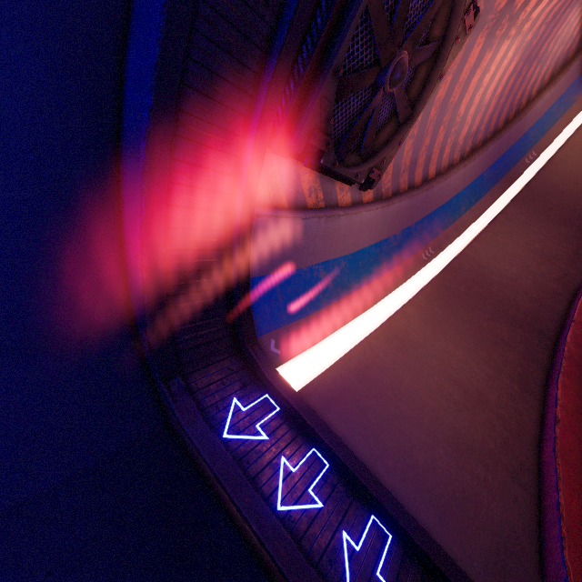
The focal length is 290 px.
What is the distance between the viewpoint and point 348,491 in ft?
17.4

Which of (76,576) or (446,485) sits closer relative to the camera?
(76,576)

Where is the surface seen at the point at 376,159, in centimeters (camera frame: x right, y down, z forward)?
(286, -437, 969)

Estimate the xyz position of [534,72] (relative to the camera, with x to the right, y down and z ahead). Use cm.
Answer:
(1693, -1522, 2025)

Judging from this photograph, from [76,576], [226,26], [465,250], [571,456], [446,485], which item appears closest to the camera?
[76,576]

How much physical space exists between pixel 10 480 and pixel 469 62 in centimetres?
1828

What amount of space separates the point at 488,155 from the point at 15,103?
1017 inches

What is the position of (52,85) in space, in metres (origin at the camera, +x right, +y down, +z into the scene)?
(-3.08, -2.65, 3.75)

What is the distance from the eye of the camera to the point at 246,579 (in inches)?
146

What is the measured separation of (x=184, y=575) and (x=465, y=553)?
5809mm

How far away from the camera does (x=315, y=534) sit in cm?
447

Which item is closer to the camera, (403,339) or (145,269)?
(145,269)

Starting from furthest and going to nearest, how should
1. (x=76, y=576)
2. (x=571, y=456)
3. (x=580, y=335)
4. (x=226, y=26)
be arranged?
(x=580, y=335) → (x=571, y=456) → (x=226, y=26) → (x=76, y=576)

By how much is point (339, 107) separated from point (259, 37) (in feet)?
10.3

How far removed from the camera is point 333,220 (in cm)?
1015

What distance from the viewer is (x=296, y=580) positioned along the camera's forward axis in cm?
371

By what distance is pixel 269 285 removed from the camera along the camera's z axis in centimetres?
816

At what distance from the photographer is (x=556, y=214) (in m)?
21.5

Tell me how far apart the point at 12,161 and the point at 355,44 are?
6956 mm

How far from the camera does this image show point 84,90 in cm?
402

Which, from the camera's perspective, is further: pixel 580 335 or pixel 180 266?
pixel 580 335

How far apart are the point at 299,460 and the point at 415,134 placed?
13724 millimetres

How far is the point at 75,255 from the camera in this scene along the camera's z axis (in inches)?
171
